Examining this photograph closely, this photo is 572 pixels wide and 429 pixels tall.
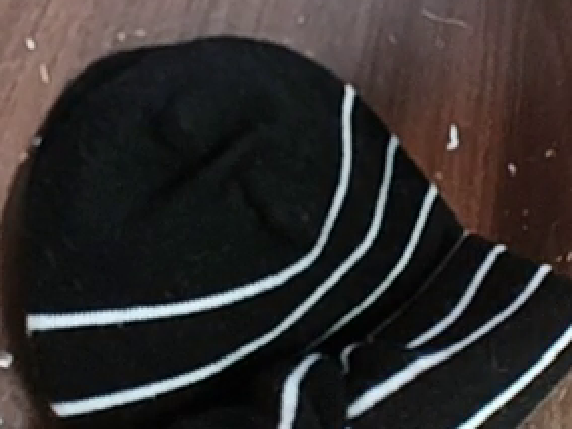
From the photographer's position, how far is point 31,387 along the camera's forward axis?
9.4 centimetres

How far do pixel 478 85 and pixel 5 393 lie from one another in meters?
0.127

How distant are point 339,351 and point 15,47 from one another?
0.247 feet

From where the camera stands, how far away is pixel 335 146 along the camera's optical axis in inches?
4.86

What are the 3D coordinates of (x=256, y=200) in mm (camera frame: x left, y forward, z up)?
(5, 112, 2)

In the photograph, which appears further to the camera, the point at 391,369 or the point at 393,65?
the point at 393,65

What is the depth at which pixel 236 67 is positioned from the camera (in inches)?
4.67

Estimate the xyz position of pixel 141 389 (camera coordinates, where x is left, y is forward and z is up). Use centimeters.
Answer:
(2.1, 9.7, -2.6)

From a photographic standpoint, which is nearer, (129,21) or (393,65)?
(129,21)

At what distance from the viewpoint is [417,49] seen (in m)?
0.153

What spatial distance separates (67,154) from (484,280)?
75 millimetres

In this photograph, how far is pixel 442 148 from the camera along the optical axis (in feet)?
0.490

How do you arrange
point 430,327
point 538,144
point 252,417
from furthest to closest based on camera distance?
point 538,144 > point 430,327 > point 252,417

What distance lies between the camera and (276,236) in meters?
0.112

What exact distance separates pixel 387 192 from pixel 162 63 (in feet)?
0.160

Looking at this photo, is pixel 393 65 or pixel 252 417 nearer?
pixel 252 417

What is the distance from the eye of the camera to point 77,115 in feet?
0.344

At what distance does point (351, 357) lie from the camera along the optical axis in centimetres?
10.8

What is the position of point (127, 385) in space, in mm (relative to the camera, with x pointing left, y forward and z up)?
(23, 97, -26)

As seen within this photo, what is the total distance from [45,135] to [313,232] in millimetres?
47

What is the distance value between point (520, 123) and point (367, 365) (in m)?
0.091

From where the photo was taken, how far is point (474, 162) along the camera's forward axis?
15.4 centimetres

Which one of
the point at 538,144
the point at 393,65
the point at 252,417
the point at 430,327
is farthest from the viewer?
the point at 538,144
